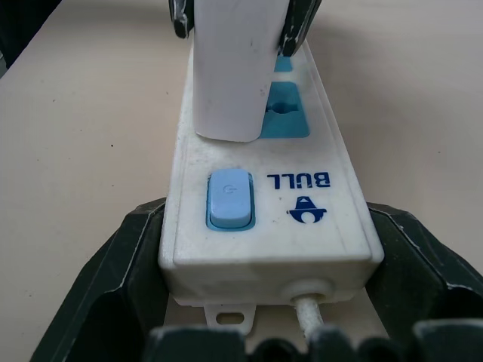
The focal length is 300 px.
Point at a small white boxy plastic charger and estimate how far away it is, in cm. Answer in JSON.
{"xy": [267, 224], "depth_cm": 7.8}
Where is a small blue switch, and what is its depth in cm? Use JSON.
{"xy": [229, 192], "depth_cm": 8.1}
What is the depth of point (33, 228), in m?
0.113
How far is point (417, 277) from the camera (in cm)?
6.4
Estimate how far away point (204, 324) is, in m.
0.092
